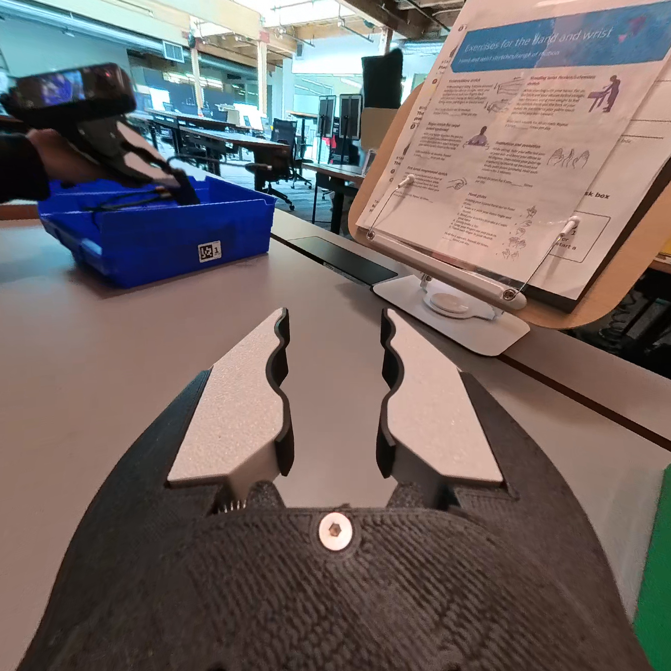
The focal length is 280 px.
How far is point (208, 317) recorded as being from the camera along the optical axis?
36.3 centimetres

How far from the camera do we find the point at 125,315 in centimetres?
34.1

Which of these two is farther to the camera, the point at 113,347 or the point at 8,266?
the point at 8,266

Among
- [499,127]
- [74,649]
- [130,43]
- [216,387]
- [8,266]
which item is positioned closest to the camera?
[74,649]

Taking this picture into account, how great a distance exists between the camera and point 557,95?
0.294 meters

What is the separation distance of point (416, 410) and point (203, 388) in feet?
0.204

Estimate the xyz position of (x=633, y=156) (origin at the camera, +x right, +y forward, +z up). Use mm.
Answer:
(271, 256, 163)

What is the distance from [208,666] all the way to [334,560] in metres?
0.020

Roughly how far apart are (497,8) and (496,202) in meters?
0.249

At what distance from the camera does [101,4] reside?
171.54 inches

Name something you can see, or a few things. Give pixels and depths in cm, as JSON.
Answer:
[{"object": "table", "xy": [109, 345], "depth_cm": 29.6}]

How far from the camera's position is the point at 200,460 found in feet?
0.213

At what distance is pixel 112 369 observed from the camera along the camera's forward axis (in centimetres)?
27.1

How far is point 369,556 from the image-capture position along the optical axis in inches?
1.83

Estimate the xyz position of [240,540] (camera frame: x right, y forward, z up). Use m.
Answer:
(-0.016, 0.048, -0.035)

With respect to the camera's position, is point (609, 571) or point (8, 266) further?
point (8, 266)

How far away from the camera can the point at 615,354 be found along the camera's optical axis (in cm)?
158.4

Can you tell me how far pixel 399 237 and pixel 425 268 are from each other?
5.5cm
